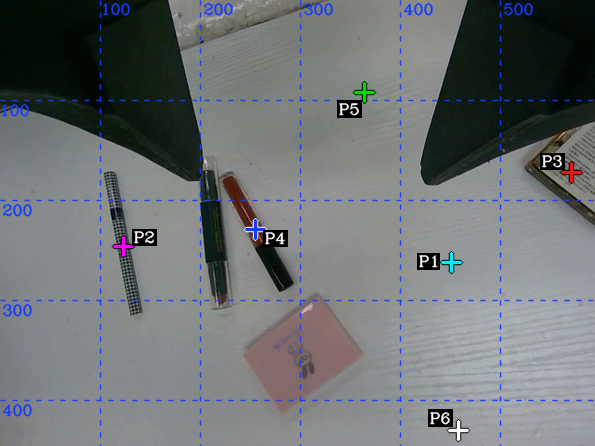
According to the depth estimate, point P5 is twenty-eight centimetres from the camera.
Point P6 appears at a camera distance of twenty-four centimetres.
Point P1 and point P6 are eleven centimetres apart.
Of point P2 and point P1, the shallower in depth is point P1.
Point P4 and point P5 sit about fourteen centimetres from each other.
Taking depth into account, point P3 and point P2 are thirty-four centimetres apart.
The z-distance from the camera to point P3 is twenty-three centimetres.
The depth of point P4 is twenty-eight centimetres.
